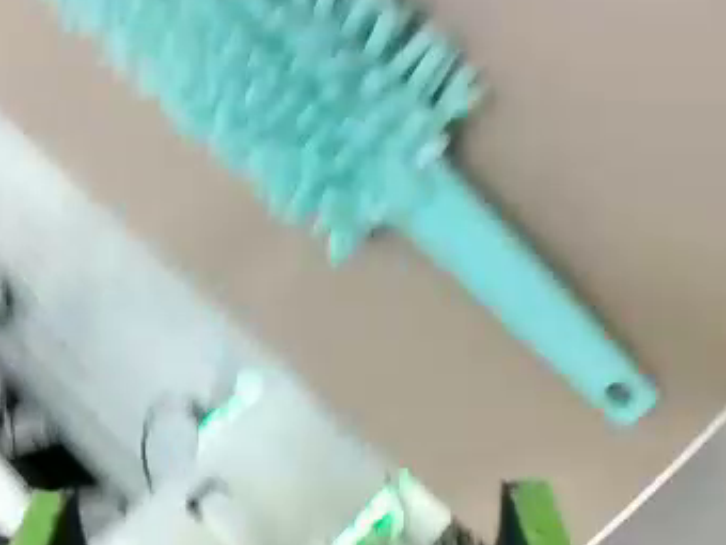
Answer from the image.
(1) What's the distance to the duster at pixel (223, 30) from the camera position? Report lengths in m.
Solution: 0.318
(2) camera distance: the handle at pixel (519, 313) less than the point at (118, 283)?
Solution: yes
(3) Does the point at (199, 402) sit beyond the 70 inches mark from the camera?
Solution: no
